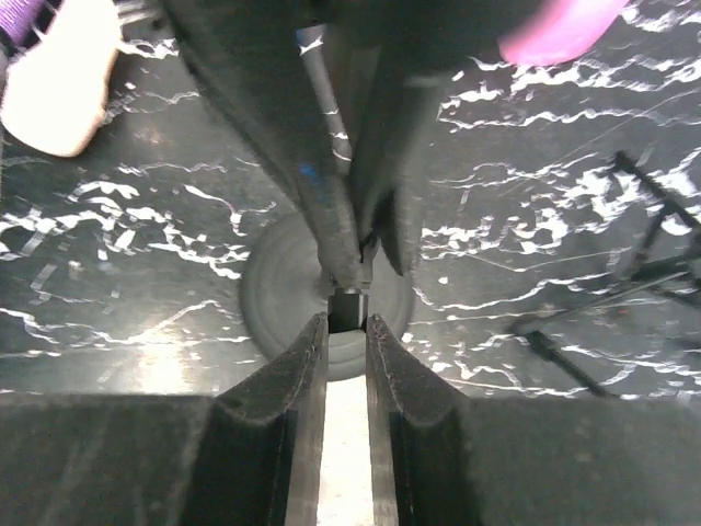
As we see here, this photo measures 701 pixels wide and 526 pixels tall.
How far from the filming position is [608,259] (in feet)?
1.089

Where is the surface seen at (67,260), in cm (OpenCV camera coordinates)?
(-17.9, -0.4, 26.8)

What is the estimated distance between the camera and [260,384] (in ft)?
0.280

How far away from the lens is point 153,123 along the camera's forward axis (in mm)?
294

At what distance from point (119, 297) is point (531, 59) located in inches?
14.12

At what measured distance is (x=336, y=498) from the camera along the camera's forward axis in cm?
26.6

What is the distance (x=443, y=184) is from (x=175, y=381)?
22.8 cm

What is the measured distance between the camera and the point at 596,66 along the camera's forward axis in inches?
14.50

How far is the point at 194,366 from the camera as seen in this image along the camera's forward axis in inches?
10.54

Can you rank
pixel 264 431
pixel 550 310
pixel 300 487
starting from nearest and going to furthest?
pixel 264 431
pixel 300 487
pixel 550 310

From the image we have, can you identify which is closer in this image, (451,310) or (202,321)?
(202,321)

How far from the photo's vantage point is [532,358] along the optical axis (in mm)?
305

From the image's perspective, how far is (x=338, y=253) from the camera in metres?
0.118

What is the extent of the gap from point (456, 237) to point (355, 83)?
0.223m

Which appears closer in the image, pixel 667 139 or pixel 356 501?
pixel 356 501

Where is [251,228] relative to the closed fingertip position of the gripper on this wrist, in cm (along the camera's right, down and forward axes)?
(-6.6, -4.6, 14.2)

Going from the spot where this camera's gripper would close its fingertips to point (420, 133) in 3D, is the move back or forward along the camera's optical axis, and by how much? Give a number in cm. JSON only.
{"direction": "back", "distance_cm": 5.4}

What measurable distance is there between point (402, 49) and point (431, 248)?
0.786 feet

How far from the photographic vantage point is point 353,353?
0.935 ft

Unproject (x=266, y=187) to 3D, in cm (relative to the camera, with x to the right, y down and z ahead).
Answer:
(-5.9, -5.5, 29.8)

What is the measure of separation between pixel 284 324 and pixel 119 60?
21.9cm

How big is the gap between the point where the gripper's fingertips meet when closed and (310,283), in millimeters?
143

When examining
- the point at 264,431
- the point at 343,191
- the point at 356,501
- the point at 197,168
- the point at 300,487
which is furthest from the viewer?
the point at 197,168

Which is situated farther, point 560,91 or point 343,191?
point 560,91

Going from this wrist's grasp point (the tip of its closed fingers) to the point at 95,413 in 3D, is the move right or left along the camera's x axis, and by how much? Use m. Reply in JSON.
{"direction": "left", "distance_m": 0.019}

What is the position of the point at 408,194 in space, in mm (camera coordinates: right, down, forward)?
(14, -18, 108)

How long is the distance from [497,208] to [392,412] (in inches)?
11.25
